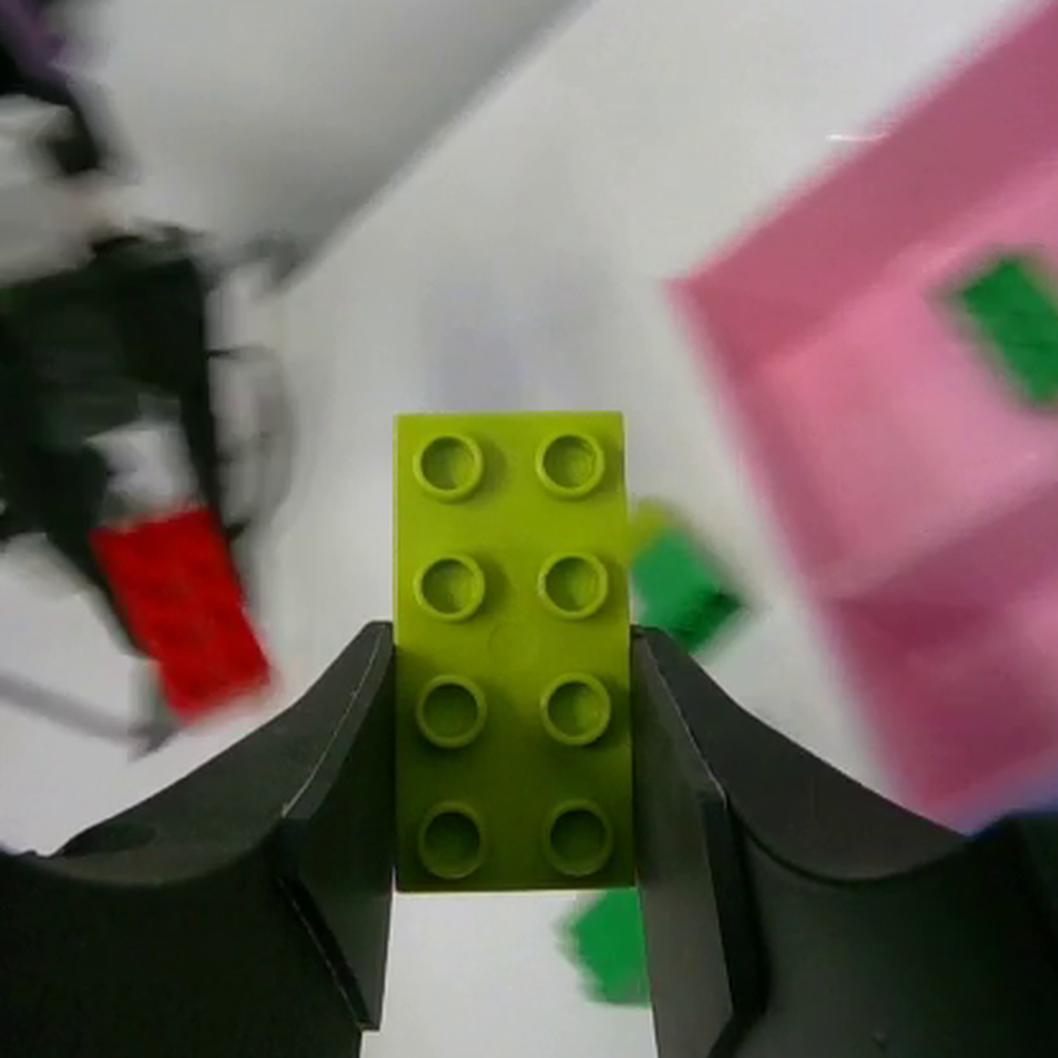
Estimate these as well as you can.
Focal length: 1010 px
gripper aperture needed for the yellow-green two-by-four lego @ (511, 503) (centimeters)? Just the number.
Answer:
3.0
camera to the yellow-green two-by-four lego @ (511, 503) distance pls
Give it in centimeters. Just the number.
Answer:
13.3
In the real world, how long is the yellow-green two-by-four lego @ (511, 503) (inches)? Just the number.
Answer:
2.4
